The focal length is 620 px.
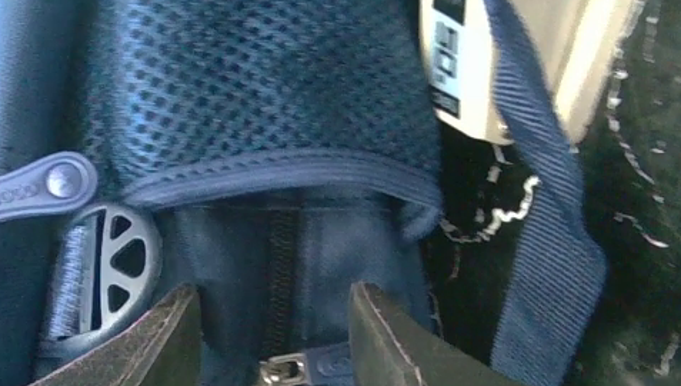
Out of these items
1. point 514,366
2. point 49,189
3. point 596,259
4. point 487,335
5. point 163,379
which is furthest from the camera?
point 487,335

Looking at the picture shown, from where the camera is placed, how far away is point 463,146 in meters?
0.202

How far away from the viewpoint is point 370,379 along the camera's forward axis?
0.417ft

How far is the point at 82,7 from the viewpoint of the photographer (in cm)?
15.1

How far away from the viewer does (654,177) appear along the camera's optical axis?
15.2cm

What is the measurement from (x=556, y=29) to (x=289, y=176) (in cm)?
7.4

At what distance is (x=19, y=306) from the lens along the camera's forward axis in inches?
5.30

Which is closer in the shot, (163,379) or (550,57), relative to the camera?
(163,379)

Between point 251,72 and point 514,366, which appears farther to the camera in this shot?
point 514,366

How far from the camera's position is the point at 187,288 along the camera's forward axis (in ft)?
0.444

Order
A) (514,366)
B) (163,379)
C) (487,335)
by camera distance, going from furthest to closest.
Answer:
(487,335) > (514,366) > (163,379)

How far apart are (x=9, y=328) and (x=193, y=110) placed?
0.065m

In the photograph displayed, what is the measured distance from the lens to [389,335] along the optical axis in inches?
4.23

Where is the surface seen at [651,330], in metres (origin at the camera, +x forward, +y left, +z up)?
(0.156, -0.076, -0.034)

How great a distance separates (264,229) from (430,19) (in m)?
0.065

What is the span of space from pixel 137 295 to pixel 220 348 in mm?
24

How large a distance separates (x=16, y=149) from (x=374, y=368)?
9.4cm

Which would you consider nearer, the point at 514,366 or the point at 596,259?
the point at 596,259

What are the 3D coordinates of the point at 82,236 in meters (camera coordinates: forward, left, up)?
(0.138, 0.060, -0.010)

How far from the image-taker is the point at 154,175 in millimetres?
133

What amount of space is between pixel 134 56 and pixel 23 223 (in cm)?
4.6

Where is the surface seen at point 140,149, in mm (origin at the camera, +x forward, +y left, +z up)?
(134, 44, 10)

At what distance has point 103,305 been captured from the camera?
134 mm
